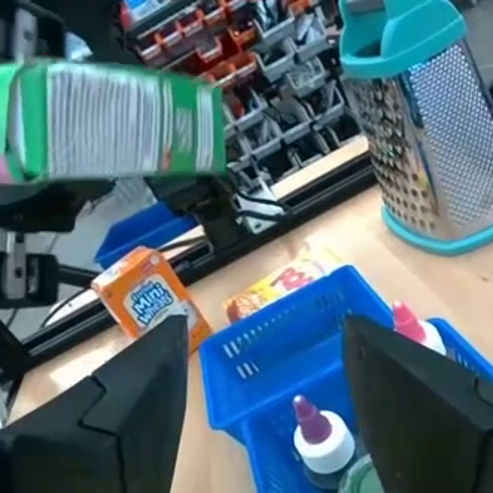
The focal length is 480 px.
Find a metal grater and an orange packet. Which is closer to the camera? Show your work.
Metal grater: pixel (457, 191), depth ≈ 42.6 cm
Orange packet: pixel (140, 288), depth ≈ 49.5 cm
Depths: 42.6 < 49.5
Answer: metal grater
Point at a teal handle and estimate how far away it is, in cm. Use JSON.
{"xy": [417, 26], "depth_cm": 37.5}
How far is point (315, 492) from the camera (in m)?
0.32
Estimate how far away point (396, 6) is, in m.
0.37
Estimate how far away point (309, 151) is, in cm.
226.4
